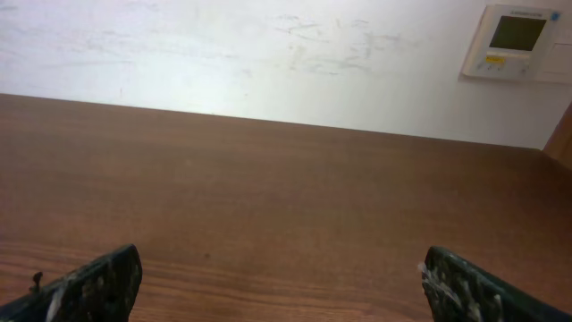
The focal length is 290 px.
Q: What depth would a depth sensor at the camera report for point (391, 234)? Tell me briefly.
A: Close to 36.0 cm.
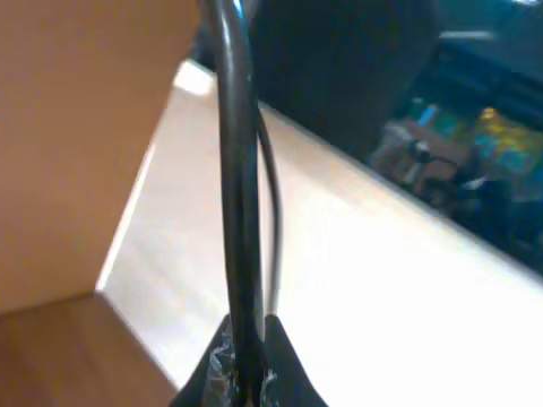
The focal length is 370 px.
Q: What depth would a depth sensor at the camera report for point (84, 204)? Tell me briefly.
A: Close to 48.5 cm.
